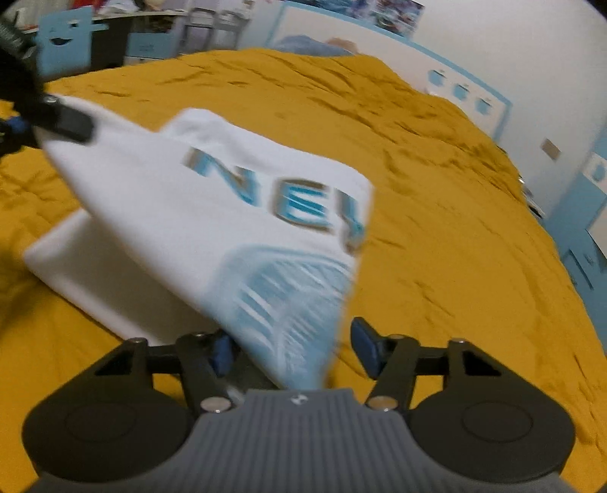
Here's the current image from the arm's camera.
<question>Of the point at [333, 21] and the point at [194, 83], which has the smaller depth? Answer in JSON.</question>
<answer>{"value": "point at [194, 83]"}</answer>
<question>Camera distance of the point at [358, 276] in inches? Answer in JSON.</question>
<answer>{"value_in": 11.0}</answer>
<question>Which is the more faraway one, the point at [484, 304] or the point at [488, 165]? Answer in JSON.</question>
<answer>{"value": "point at [488, 165]"}</answer>
<question>How far from the camera would you say the point at [158, 41] is in inches? Answer in JSON.</question>
<answer>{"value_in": 48.9}</answer>
<question>I'd like the distance from the camera to the point at [482, 193]. [inches] Answer in JSON.</question>
<answer>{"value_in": 26.5}</answer>
